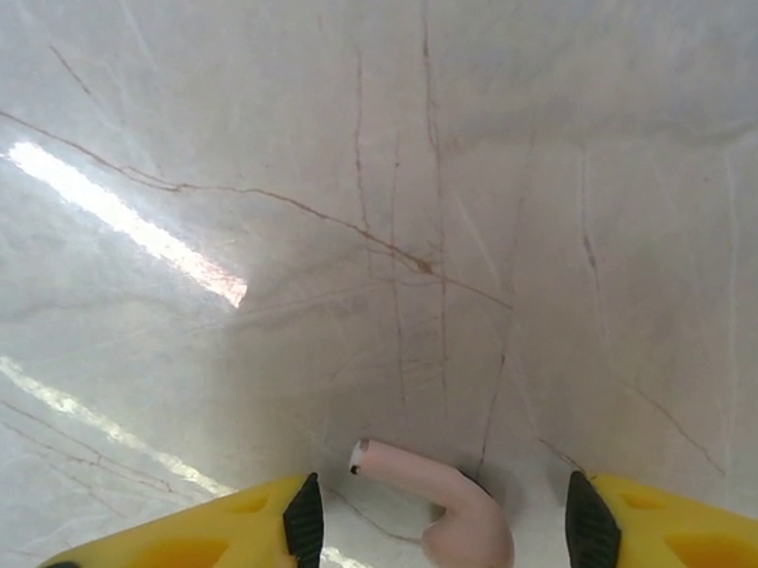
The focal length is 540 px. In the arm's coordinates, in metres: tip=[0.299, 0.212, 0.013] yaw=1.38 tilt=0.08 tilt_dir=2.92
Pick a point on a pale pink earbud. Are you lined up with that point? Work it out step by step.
Pale pink earbud: at (470, 545)
Where the gripper would land: (443, 503)
Error right in the image ≈ 0.005 m
Error up in the image ≈ -0.003 m
Image right, in the arm's axes = (cos(yaw), sin(yaw)) = (cos(1.38), sin(1.38)) = (0.190, 0.982)
Image up, in the arm's axes = (-sin(yaw), cos(yaw)) = (-0.982, 0.190)
Move = error right × image right + error up × image up = 0.005 × (0.190, 0.982) + (-0.003) × (-0.982, 0.190) = (0.004, 0.004) m
Goal = tip + move = (0.299, 0.212) + (0.004, 0.004) = (0.303, 0.216) m
Distance to move = √(0.004² + 0.004²) = 0.006 m
Lined up (within 0.02 m)? 0.006 < 0.02, so yes
